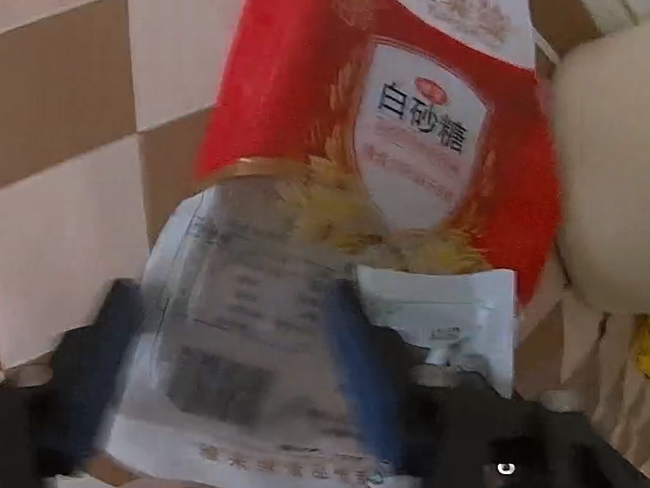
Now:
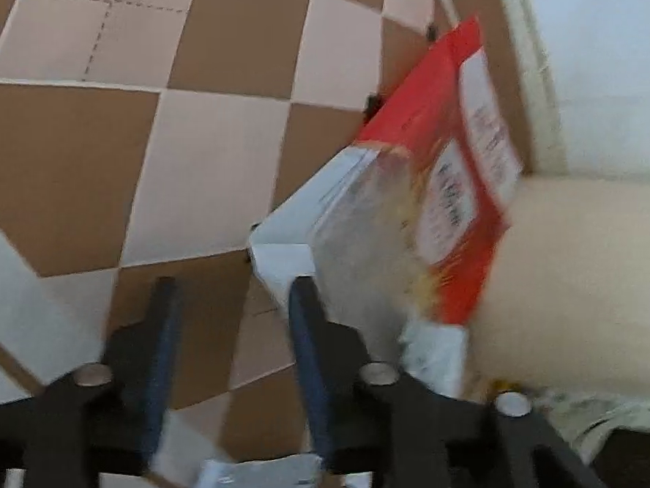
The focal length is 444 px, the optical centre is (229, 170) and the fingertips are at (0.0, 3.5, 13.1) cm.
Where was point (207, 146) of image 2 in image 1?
[48, 229]
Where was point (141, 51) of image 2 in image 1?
out of view
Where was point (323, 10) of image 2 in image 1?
[155, 4]
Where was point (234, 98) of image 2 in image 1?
[64, 166]
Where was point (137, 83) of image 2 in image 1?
out of view
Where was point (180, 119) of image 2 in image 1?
[10, 217]
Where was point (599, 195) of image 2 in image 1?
out of view
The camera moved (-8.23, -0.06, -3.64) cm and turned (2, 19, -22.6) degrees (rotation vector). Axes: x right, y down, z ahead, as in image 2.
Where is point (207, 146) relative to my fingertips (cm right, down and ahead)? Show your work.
Same point in image 1: (48, 229)
Lens distortion: small
Corrected for the turn = (48, 229) rotated by (-2, -19, 22.6) degrees = (-172, 135)
Parallax in x = -172 − 207 = -379 px
Pixels from centre = -172 − 229 = -401 px
Depth = (focal length × move right − pixels from centre × move ahead) / parallax = (444 × (-8.23) − (-401) × (-3.64)) / (-379) = (-3654.12 − 1459.64) / (-379) = -5113.76 / (-379) = 13.5 cm
Right of the camera = (x − centre x) × depth / focal length = (207 − 229) × 13.5 / 444 = -0.7 cm
Down from the camera = (y − centre y) × depth / focal length = (146 − 170) × 13.5 / 444 = -0.7 cm
Offset = (right, down, depth) − fingertips = (-0.7, -0.7, 13.5) − (0.0, 3.5, 13.1) = (-0.7, -4.2, 0.4) cm
Is that point where the fingertips would close? no
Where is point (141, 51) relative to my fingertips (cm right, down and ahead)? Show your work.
Same point in image 1: out of view, so can't triangulate
Depth ≈ 11.7 cm
Right of the camera ≈ -2.4 cm
Down from the camera ≈ -3.3 cm
Offset = (right, down, depth) − fingertips = (-2.4, -3.3, 11.7) − (0.0, 3.5, 13.1) = (-2.4, -6.8, -1.4) cm
Is that point where the fingertips would close? no
